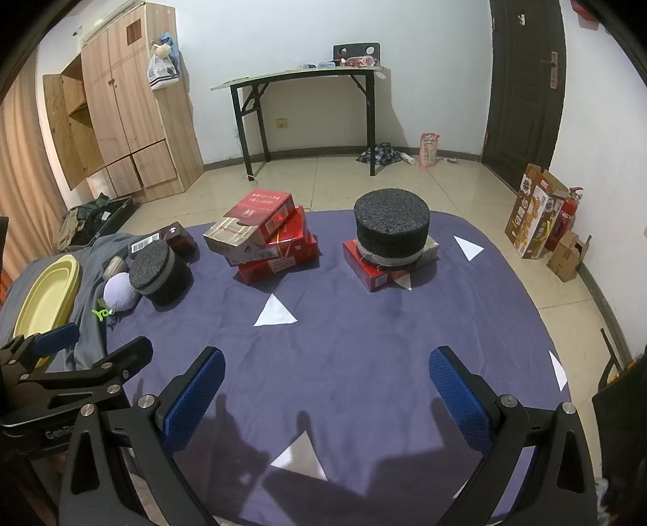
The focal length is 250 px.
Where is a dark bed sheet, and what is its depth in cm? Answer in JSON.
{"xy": [344, 375], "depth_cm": 19.5}
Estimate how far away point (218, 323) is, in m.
0.243
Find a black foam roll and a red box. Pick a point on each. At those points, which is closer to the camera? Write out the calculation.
Black foam roll: pixel (392, 218), depth ≈ 20.6 cm
Red box: pixel (252, 271), depth ≈ 26.4 cm
Compare the depths: 20.6 < 26.4
Answer: black foam roll
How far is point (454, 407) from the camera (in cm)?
8.3
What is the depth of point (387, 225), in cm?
20.2
